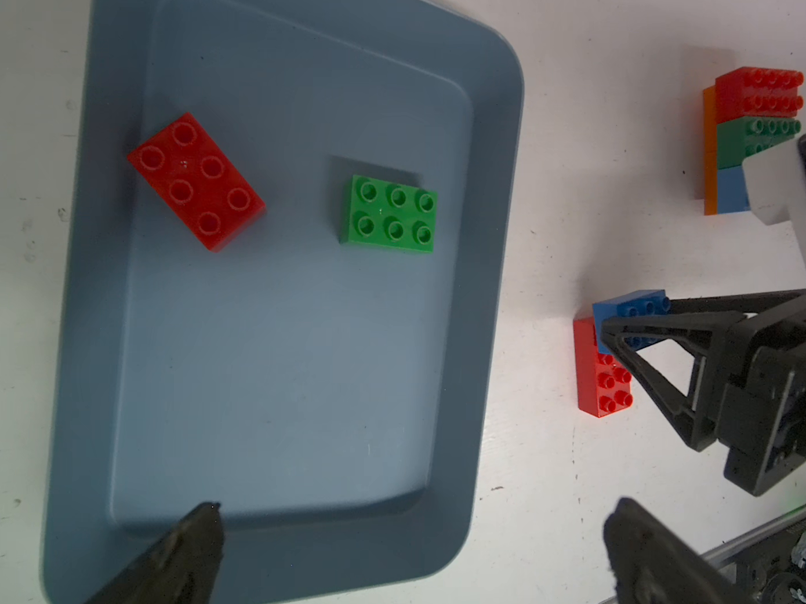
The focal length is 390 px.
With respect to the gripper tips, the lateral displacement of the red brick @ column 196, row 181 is 9.7cm to the left.
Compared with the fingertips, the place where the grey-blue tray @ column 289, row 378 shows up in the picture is higher.
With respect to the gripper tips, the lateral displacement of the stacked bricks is 23.7cm to the right.
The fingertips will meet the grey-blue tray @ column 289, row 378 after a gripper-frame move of 7.0cm to the left, 4.4cm down and 10.9cm forward.
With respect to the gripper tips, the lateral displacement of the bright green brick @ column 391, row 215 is 1.4cm to the left.
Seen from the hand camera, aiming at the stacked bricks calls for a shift up.
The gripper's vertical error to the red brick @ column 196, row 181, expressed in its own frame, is 5.4cm up.
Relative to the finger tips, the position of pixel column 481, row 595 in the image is lower.
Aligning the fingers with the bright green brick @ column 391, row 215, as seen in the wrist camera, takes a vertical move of 3.2cm up.
